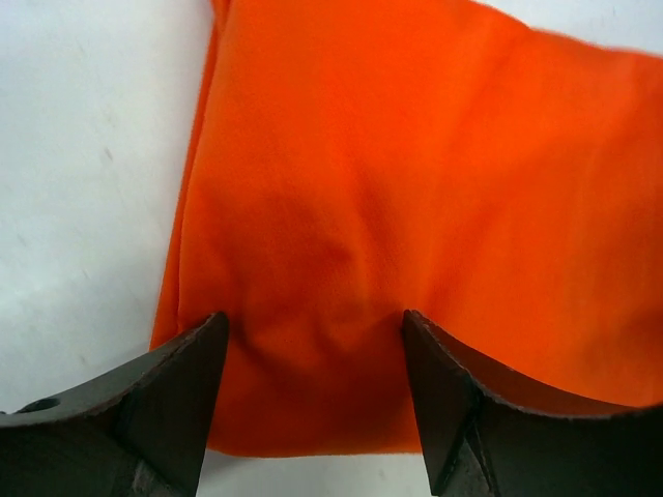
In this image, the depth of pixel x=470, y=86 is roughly 181 millimeters.
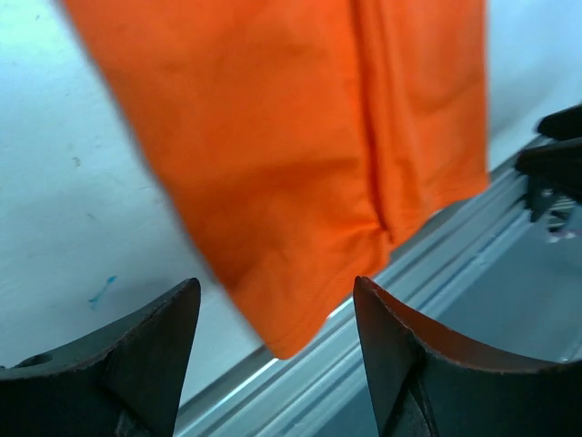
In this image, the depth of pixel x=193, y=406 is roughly 191 millimeters.
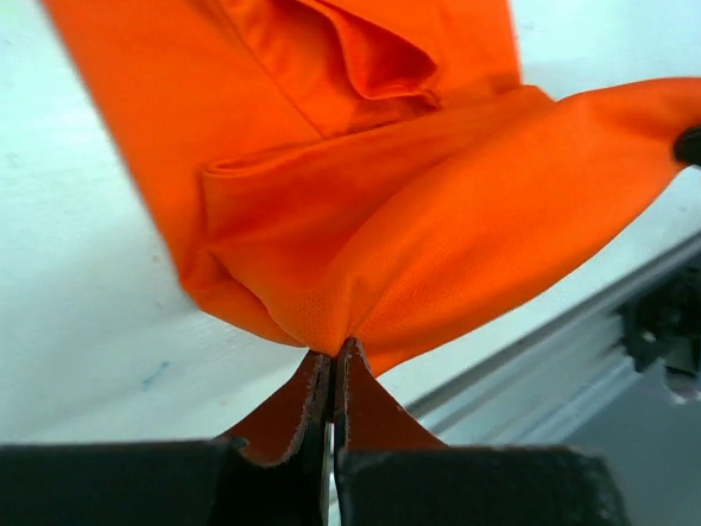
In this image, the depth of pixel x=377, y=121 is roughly 259 millimeters.
